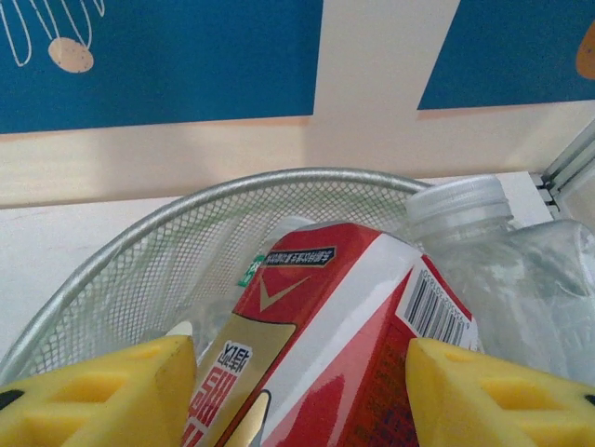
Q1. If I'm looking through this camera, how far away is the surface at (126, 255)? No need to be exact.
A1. The surface at (126, 255) lies at roughly 164 mm from the camera.

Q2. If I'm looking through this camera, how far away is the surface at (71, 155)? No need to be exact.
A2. The surface at (71, 155) lies at roughly 432 mm from the camera.

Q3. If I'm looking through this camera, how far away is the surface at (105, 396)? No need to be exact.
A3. The surface at (105, 396) lies at roughly 73 mm from the camera.

